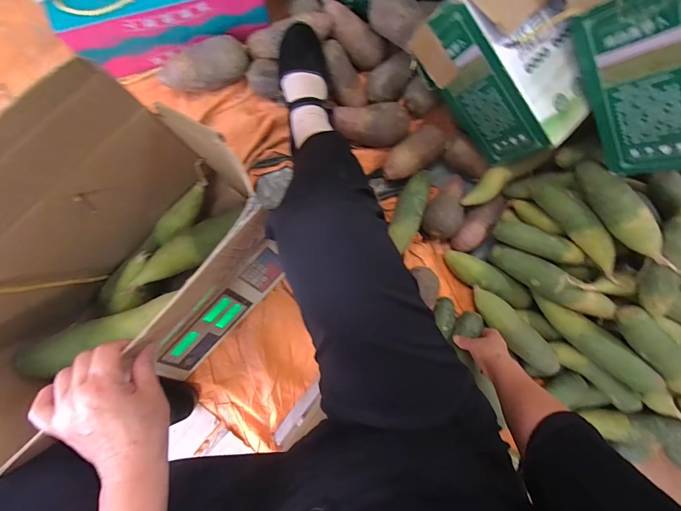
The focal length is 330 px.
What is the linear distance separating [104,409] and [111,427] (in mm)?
17

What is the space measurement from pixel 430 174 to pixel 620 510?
22.62 inches

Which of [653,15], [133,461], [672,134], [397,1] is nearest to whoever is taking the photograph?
[133,461]

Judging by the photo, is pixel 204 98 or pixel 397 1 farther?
pixel 204 98

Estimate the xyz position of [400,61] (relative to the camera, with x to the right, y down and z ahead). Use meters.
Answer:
(0.119, -0.385, 0.661)

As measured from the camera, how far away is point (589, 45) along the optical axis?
46.8 centimetres

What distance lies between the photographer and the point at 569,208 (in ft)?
1.992

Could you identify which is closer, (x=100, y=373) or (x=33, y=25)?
(x=100, y=373)

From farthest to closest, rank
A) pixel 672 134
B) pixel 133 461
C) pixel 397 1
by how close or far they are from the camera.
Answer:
1. pixel 397 1
2. pixel 672 134
3. pixel 133 461

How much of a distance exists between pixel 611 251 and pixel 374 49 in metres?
0.580

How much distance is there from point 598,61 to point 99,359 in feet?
2.312

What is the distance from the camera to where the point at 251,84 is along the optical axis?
660 mm

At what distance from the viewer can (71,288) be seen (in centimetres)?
45.2

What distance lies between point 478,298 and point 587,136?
0.353 m

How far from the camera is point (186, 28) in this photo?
58.6 centimetres

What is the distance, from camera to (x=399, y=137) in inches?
25.77

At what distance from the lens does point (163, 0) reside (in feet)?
1.800

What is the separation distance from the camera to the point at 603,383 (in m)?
0.634

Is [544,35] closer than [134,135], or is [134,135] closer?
[134,135]

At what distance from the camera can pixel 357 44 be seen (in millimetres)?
640

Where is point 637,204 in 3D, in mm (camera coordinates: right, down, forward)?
(491, -85, 549)

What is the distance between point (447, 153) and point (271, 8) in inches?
18.86

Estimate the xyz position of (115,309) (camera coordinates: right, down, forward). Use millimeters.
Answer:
(-319, 76, 471)
